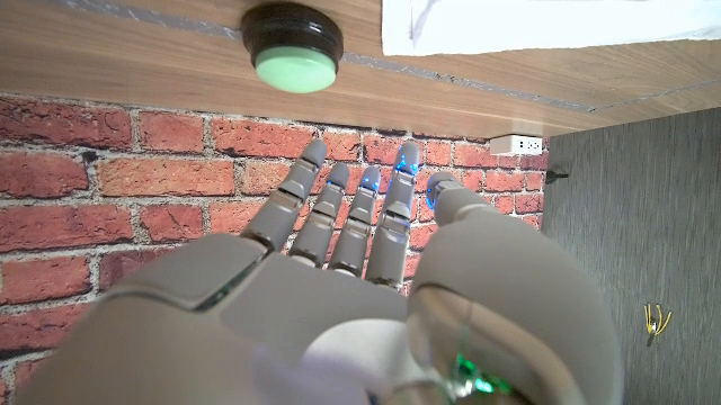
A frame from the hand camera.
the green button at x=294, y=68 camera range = 21.3 centimetres
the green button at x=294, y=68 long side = 6.7 centimetres
